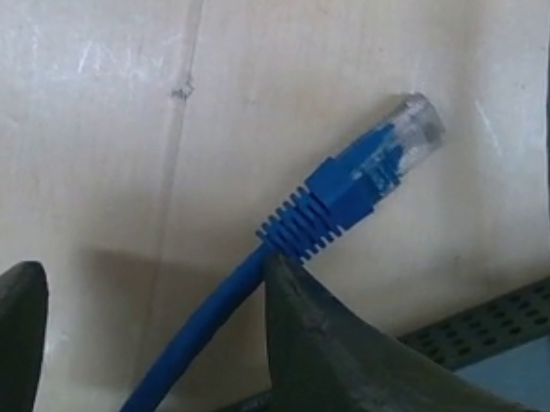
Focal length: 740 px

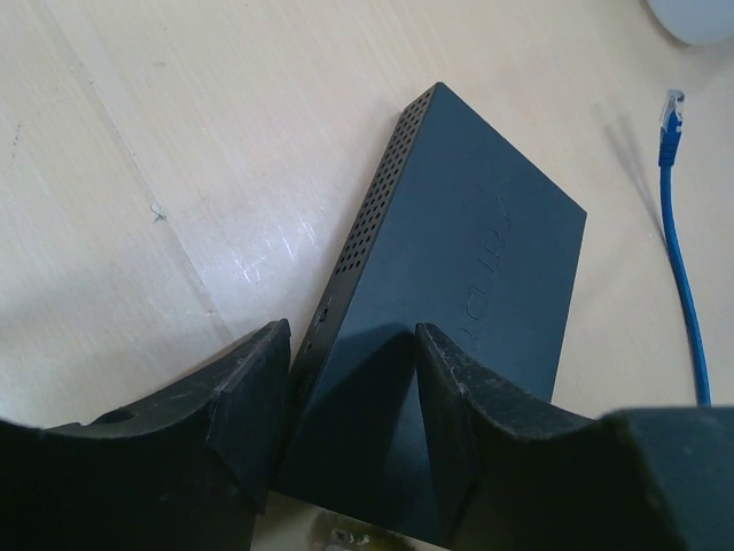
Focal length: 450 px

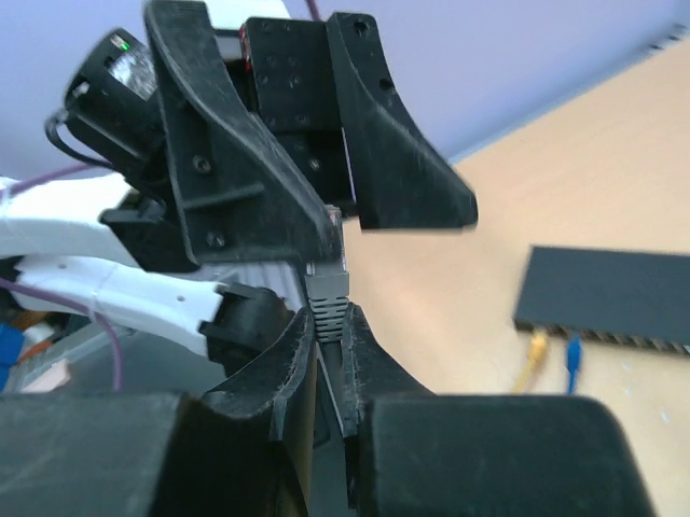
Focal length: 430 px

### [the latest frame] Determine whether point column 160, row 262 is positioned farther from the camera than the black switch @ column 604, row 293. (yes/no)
No

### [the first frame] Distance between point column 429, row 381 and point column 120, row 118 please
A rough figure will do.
97 mm

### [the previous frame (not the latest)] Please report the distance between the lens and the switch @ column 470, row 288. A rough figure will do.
163 mm

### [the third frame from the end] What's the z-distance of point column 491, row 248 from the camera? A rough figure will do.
165 mm

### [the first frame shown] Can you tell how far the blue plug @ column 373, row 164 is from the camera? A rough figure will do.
149 mm

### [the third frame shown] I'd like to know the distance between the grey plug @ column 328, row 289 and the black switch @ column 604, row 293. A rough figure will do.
362 mm

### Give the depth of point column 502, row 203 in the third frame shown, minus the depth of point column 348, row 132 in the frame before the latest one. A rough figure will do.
384 mm

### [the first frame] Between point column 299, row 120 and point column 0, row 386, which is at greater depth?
Point column 299, row 120

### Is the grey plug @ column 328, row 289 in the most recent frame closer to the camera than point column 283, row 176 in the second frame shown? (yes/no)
Yes

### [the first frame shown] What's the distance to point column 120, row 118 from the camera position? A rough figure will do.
160 mm

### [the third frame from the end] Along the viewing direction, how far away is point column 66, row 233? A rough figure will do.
164 mm

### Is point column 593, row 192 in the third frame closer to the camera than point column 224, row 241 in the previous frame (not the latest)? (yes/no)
No

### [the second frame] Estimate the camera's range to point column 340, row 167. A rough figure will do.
176 mm

